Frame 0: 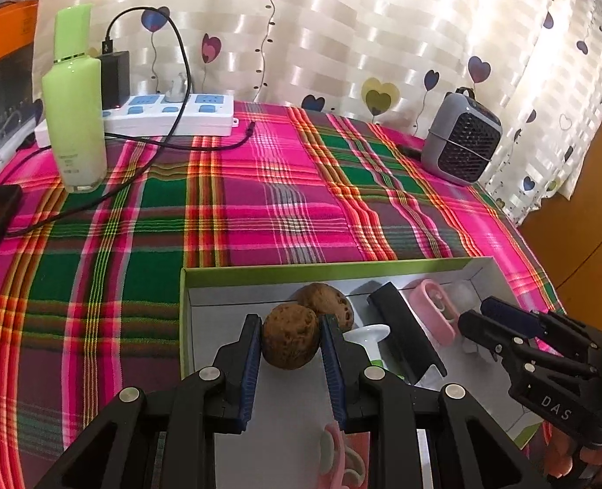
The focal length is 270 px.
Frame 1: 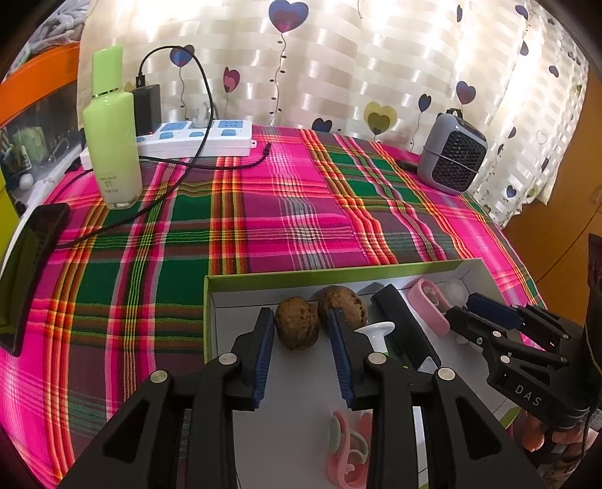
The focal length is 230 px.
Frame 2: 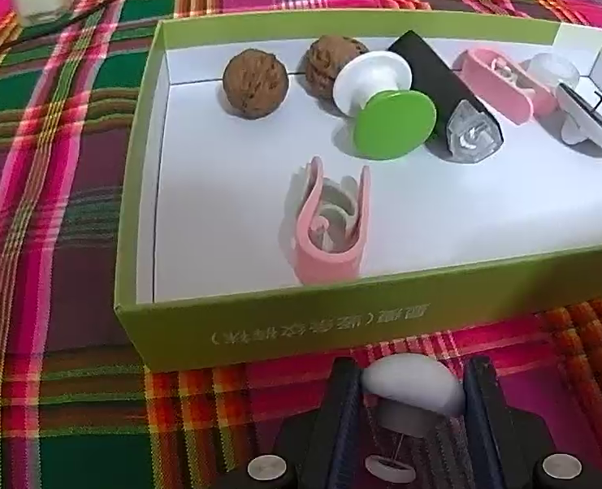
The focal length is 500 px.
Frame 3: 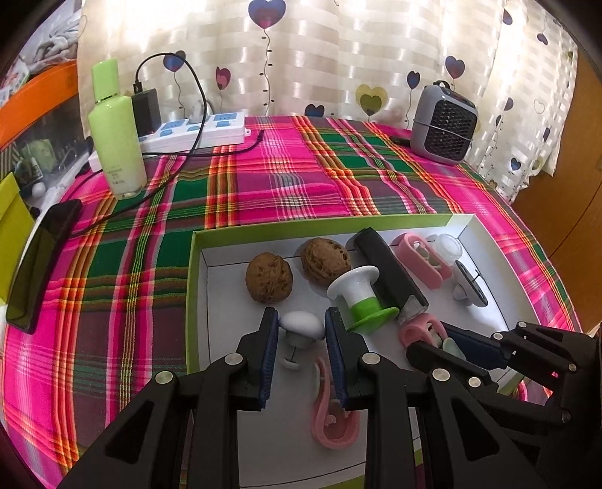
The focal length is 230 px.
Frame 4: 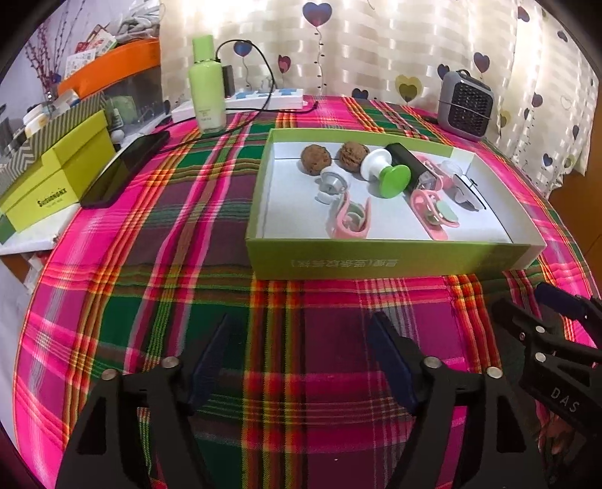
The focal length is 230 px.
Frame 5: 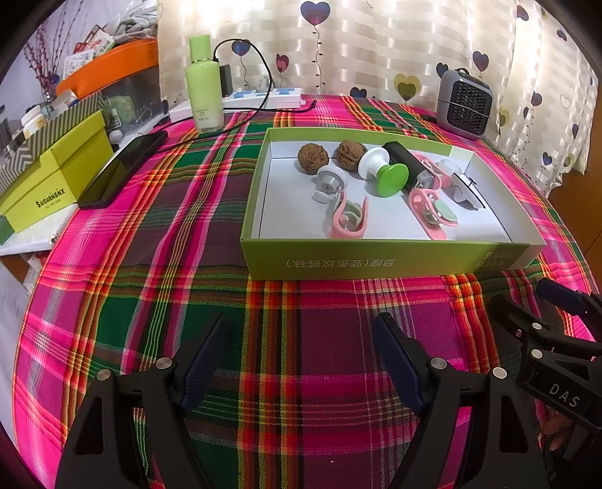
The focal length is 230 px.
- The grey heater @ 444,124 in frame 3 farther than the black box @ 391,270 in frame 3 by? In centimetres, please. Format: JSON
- {"value_cm": 13.1}
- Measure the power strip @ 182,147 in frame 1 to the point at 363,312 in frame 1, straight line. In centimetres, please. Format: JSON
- {"value_cm": 26.1}
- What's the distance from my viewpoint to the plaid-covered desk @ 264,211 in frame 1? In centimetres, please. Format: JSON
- {"value_cm": 20.4}
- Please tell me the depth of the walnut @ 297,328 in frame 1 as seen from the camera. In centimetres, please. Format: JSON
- {"value_cm": 11.3}
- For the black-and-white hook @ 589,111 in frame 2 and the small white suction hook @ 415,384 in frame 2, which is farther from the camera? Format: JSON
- {"value": "black-and-white hook"}
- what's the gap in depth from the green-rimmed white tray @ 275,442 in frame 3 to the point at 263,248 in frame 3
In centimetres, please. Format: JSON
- {"value_cm": 5.9}
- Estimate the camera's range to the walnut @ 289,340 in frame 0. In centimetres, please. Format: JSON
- {"value_cm": 10.7}
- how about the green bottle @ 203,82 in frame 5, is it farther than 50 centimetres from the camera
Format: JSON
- {"value": false}
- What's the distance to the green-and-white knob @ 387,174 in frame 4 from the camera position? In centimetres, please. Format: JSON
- {"value_cm": 16.5}
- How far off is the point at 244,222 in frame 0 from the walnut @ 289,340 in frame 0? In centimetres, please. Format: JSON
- {"value_cm": 10.5}
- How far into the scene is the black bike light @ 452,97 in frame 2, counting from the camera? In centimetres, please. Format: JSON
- {"value_cm": 18.5}
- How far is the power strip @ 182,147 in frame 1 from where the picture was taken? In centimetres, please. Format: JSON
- {"value_cm": 22.9}
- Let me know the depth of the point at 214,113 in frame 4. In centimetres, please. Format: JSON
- {"value_cm": 26.5}
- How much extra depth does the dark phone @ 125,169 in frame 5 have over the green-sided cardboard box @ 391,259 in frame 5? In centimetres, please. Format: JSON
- {"value_cm": 9.8}
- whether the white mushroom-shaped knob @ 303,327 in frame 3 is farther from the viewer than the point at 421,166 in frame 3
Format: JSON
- {"value": false}
